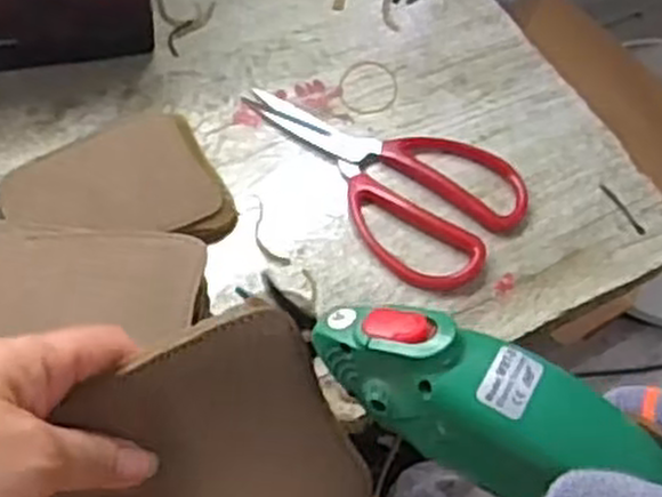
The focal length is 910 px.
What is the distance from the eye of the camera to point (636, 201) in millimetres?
575

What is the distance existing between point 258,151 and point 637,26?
114.6cm

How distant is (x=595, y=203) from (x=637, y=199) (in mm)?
28

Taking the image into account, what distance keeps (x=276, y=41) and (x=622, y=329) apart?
27.04 inches

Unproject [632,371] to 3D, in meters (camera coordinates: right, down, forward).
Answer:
(0.379, 0.154, 1.131)

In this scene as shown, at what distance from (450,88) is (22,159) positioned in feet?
0.927

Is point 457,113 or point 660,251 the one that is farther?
point 457,113

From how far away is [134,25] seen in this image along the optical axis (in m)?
0.592

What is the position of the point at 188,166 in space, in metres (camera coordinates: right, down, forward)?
(-0.085, -0.049, 0.551)

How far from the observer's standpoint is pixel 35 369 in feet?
0.998

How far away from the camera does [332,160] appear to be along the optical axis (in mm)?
578

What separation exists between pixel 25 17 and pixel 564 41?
0.778 m

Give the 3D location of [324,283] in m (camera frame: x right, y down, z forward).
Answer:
(-0.003, 0.020, 0.527)

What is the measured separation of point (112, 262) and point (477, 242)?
0.716 ft

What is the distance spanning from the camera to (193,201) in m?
0.540

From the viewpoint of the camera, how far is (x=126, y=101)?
59.9 cm

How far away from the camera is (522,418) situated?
28.2 centimetres

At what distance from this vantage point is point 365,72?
0.626m

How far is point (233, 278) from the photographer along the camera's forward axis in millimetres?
523
